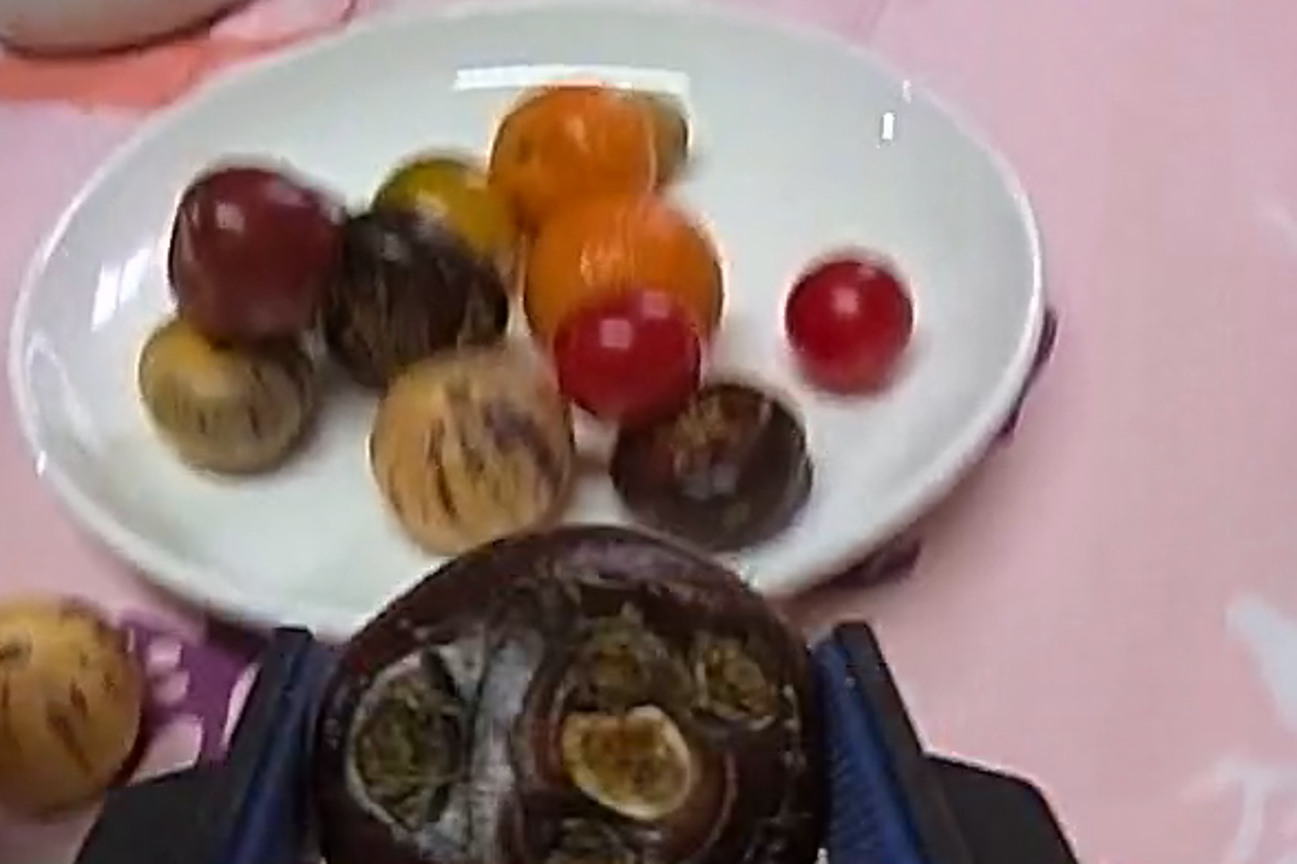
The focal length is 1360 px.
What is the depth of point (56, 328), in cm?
33.1
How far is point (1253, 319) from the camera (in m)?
0.33
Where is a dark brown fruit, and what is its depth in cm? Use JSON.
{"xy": [568, 814], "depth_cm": 9.9}
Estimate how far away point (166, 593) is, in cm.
29.4
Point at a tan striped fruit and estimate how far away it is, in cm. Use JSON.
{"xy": [29, 706], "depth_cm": 23.9}
